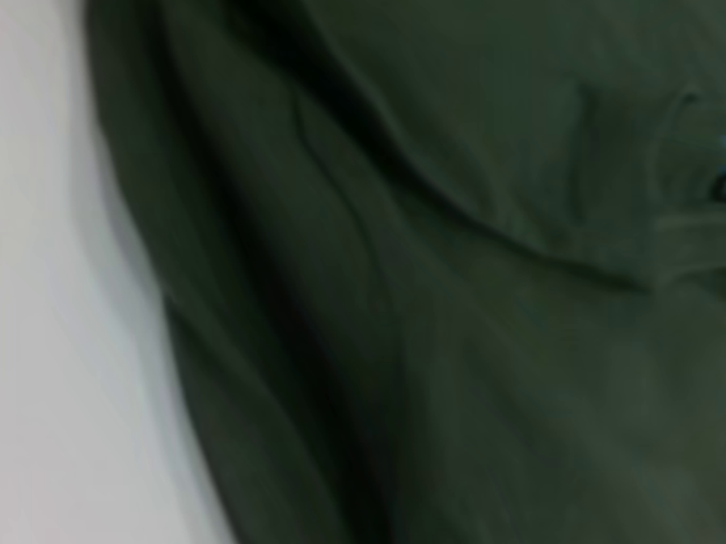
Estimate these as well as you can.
Measured from the camera, point (526, 156) is 29.8 cm away.
For point (599, 299) versus point (396, 382), closer to the camera is point (396, 382).
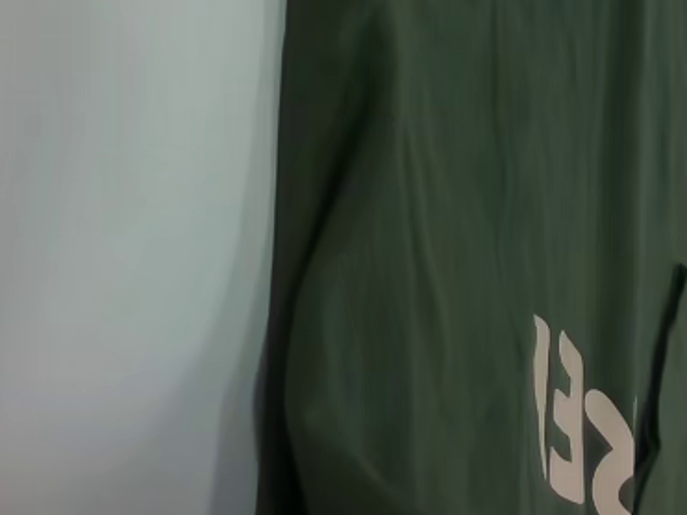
Measured from the camera, point (513, 432) is 31.3 cm away.
For point (500, 80) versus point (297, 134), closer to the camera is point (297, 134).
